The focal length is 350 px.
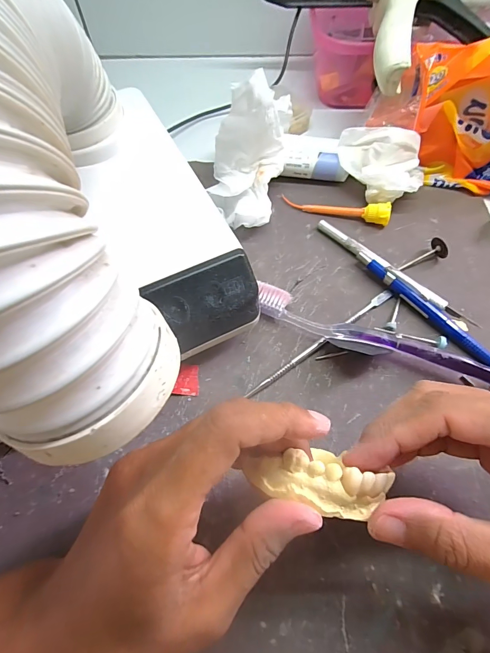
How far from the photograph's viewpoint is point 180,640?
12.5 cm

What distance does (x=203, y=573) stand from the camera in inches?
5.30

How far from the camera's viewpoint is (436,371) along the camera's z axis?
0.768 ft

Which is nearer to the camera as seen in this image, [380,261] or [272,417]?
[272,417]

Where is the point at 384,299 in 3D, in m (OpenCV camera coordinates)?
(0.103, -0.020, 0.257)

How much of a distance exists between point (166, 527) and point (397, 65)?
334 mm

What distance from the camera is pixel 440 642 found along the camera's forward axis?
0.170m

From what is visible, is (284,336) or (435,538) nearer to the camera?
(435,538)

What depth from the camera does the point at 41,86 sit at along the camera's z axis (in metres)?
0.089

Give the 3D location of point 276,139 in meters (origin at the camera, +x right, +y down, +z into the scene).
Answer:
(0.025, -0.146, 0.274)

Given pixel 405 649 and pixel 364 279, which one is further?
pixel 364 279

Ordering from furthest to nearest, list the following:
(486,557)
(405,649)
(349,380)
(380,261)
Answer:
(380,261), (349,380), (405,649), (486,557)

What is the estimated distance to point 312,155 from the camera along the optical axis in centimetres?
30.1

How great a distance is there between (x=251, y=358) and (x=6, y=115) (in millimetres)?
185

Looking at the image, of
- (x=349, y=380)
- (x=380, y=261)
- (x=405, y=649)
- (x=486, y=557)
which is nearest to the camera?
(x=486, y=557)

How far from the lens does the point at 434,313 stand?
0.799 ft

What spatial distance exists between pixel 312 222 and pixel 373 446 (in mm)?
205

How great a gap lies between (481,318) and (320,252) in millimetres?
126

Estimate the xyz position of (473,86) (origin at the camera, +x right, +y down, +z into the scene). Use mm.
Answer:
(181, -189, 279)

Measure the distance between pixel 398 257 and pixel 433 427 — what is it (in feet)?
0.593

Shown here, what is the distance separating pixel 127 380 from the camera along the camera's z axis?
0.102m

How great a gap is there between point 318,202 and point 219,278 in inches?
6.52

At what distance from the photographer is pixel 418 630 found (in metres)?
0.172
